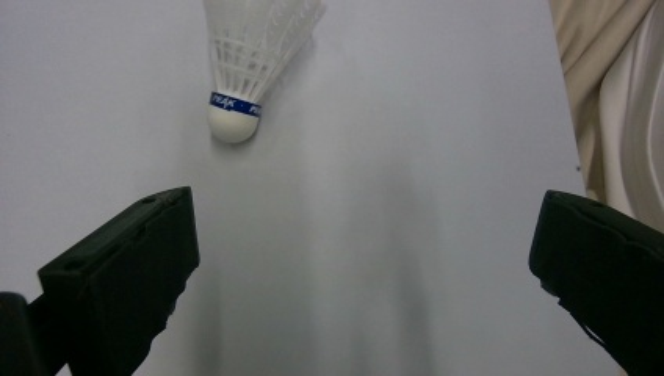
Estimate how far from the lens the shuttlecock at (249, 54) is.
15.7 cm

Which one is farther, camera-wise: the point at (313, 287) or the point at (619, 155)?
The point at (619, 155)

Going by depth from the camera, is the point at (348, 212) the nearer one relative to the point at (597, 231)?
No

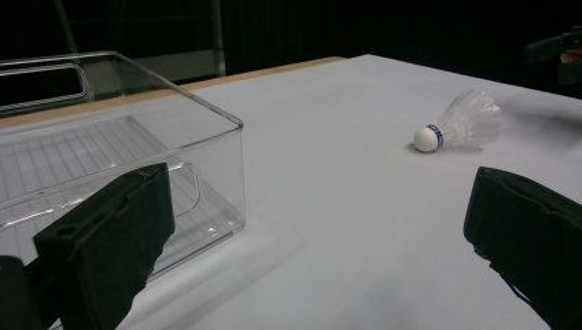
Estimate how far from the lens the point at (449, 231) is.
21.6 cm

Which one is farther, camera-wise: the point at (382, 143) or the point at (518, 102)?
The point at (518, 102)

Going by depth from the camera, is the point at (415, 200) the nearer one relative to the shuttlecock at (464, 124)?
Yes

